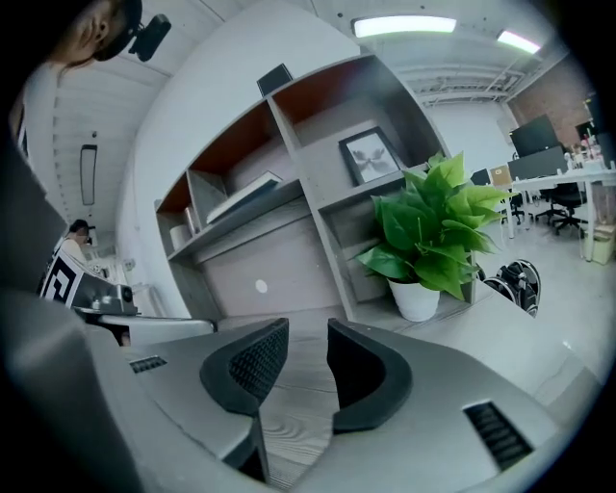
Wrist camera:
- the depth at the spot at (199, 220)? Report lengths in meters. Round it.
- Approximately 0.33 m
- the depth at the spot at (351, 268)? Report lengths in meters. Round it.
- Approximately 0.38 m
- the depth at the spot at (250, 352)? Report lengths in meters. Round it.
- Approximately 0.06 m
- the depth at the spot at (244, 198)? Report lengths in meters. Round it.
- Approximately 0.26 m
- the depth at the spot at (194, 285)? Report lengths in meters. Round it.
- Approximately 0.52 m
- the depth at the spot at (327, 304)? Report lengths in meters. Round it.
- Approximately 0.41 m
